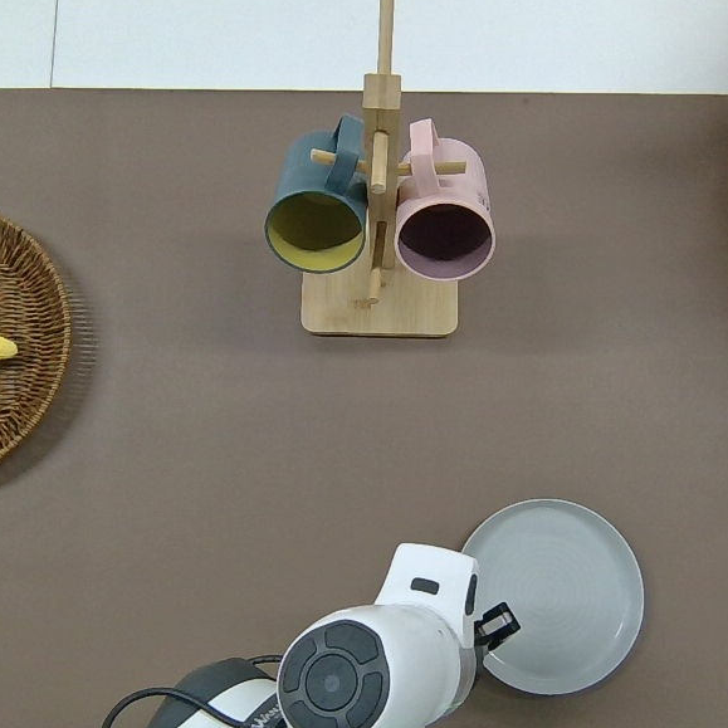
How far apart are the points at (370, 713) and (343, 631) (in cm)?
5.0
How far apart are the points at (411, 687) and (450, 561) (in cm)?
14.5
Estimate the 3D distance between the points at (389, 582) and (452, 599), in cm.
5.2
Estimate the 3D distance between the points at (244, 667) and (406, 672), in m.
0.144
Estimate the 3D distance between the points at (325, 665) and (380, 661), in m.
0.033
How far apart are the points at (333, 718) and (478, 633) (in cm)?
23.7
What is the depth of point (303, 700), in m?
0.511
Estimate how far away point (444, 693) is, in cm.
60.3
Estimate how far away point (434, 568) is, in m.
0.661
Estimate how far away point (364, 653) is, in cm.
51.5
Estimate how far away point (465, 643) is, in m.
0.640
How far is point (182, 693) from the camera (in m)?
0.580
